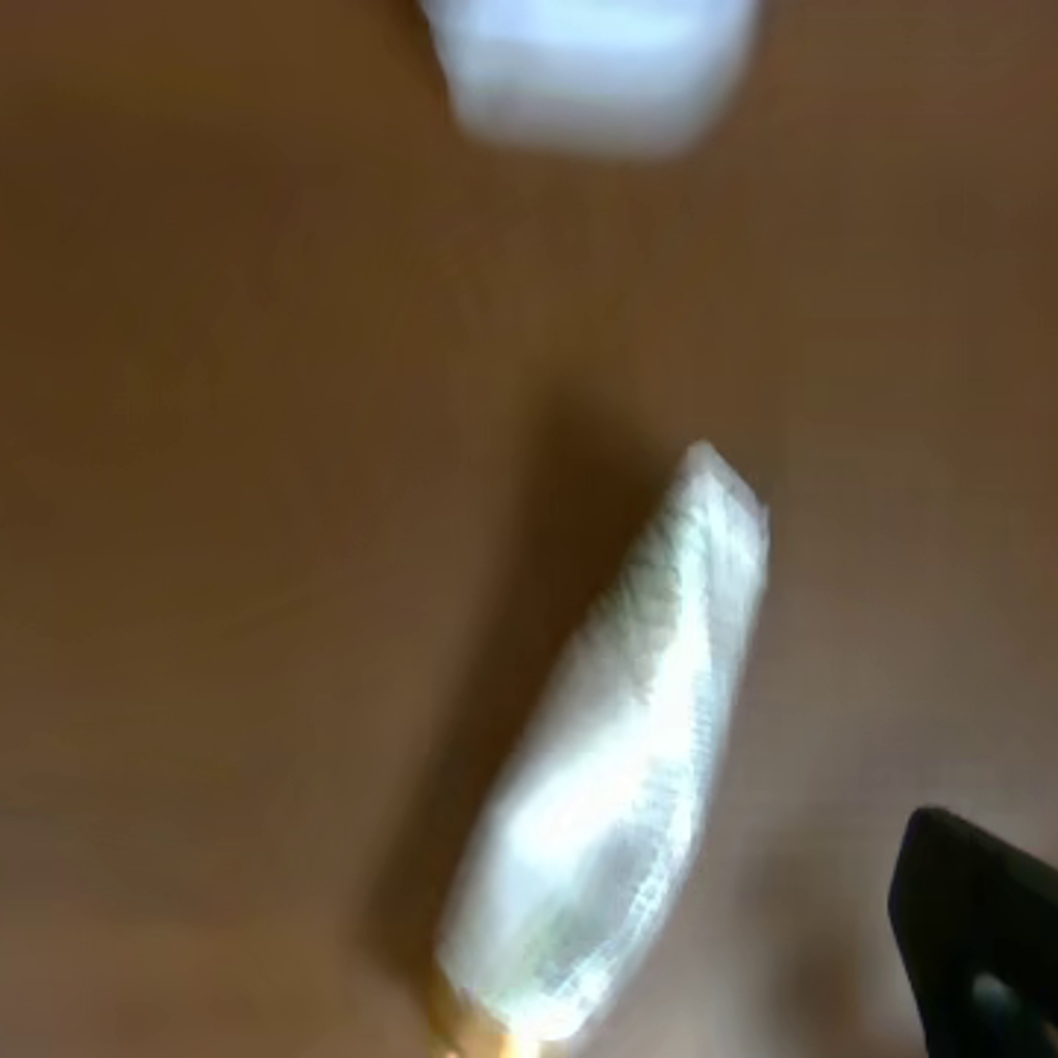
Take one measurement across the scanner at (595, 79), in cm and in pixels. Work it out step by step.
Real span ~ 10.0 cm
Endpoints: (448, 79), (739, 79)
Span in the image = 739 - 448 = 291 px
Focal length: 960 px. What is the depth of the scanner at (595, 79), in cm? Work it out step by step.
Depth = focal length * real span / span in the image = 960 * 10.0 / 291 = 33.0 cm
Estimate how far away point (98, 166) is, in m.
0.29
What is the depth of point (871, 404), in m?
0.34
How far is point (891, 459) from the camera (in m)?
0.34
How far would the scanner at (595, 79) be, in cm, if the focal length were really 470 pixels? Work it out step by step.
Depth = focal length * real span / span in the image = 470 * 10.0 / 291 = 16.2 cm
